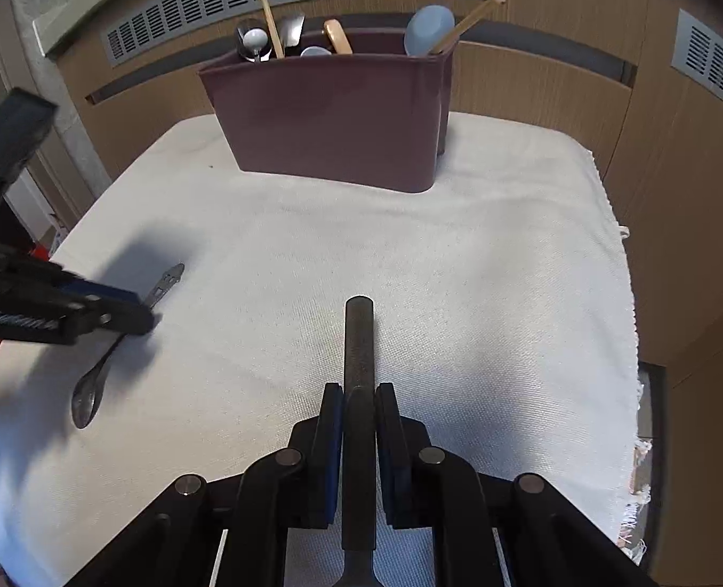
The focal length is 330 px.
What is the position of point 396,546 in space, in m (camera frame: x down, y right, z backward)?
(0.101, 0.014, -0.103)

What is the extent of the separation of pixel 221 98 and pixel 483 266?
0.738 ft

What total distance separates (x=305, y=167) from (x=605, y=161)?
34.0 centimetres

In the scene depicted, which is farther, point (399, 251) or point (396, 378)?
point (399, 251)

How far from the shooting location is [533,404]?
0.128 m

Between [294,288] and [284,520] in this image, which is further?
[294,288]

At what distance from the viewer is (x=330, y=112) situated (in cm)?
19.3

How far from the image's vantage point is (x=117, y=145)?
493 millimetres

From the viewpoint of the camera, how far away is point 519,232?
19.1 cm

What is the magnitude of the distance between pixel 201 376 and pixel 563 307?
0.199 m

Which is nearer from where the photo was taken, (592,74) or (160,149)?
(592,74)

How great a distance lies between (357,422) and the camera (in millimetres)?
113

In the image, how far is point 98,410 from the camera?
0.477 feet

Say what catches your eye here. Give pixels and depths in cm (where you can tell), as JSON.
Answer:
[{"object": "maroon utensil caddy", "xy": [333, 117], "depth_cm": 19.6}, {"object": "dark-handled spoon", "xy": [358, 351], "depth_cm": 13.7}, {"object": "white cloth", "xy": [466, 266], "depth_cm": 18.2}, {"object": "pale blue ladle", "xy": [429, 26]}]

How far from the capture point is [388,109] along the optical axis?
0.587 feet

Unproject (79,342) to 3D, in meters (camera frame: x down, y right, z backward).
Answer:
(0.034, -0.212, -0.177)

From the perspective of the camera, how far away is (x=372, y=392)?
12.2cm

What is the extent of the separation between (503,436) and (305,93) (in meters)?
0.225
